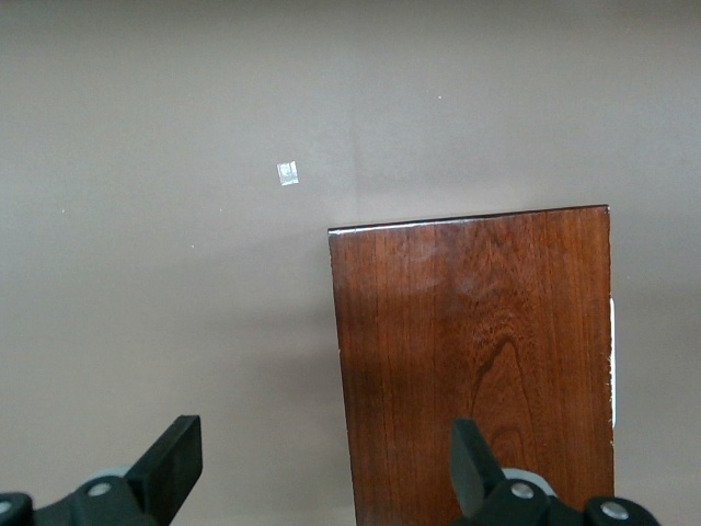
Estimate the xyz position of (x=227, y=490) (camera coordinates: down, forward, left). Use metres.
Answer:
(0.332, 0.629, 0.189)

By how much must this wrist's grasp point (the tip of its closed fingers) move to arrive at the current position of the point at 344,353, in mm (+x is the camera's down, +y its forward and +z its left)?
(17, 228, -2)

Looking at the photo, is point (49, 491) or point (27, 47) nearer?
point (27, 47)

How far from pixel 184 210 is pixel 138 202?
64mm

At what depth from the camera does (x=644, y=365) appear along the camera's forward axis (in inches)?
24.33

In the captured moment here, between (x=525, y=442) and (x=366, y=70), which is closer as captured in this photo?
(x=525, y=442)

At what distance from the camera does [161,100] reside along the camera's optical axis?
0.565 m

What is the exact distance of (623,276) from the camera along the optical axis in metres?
0.602

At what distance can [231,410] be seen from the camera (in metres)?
0.615

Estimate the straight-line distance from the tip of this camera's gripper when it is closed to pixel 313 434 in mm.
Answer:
495

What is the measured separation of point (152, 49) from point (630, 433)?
2.852 feet

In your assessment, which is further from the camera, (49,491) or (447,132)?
(49,491)

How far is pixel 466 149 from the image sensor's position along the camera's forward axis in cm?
57.7

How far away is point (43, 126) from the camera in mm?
566

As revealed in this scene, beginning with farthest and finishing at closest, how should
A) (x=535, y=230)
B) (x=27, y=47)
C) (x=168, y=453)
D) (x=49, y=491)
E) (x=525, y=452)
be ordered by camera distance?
(x=49, y=491), (x=27, y=47), (x=525, y=452), (x=535, y=230), (x=168, y=453)

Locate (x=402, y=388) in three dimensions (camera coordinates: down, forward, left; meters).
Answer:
(0.113, 0.397, -0.045)

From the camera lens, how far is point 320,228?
0.588m

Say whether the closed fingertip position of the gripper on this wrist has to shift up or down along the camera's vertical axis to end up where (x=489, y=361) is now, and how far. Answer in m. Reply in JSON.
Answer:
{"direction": "down", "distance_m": 0.025}

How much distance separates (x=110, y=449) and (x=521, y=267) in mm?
624

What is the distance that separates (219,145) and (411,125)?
26.1 centimetres

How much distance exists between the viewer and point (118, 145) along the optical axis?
1.872 feet

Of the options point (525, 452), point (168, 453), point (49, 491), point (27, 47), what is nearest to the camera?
point (168, 453)

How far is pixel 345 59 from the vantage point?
0.562 metres

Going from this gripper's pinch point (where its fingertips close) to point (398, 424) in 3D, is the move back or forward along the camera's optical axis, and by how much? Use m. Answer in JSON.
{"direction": "forward", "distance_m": 0.237}

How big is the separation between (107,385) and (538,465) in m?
0.571

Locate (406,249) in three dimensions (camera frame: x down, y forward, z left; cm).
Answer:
(-1.7, 38.2, -4.8)

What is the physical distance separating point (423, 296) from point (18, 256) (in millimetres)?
568
